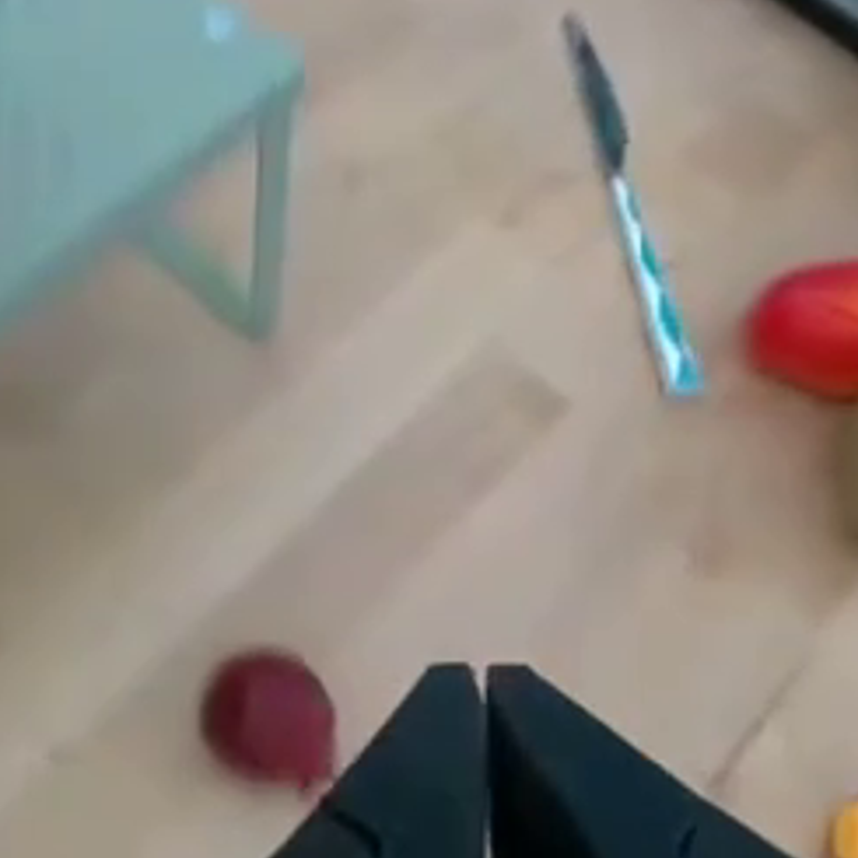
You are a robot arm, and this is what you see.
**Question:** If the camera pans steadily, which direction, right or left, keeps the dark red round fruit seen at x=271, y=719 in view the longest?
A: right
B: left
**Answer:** B

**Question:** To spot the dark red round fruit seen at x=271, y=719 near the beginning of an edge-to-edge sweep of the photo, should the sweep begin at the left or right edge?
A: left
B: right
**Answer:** A

